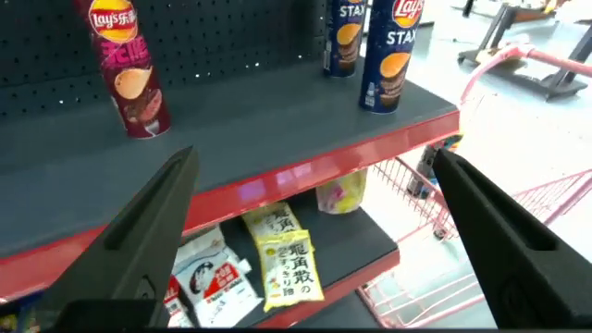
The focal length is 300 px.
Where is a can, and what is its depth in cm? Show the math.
Position in the image: (395, 15)
Edges: (366, 48), (409, 59)
Apparent size = sqrt((409 - 366)^2 + (59 - 48)^2) = 44 px
Actual size: about 6.3 cm
Depth = focal length * actual size / apparent size = 300 * 6.3 / 44 = 43.0 cm
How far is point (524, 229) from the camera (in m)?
0.087
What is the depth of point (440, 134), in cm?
50.3
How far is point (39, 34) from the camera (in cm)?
43.2
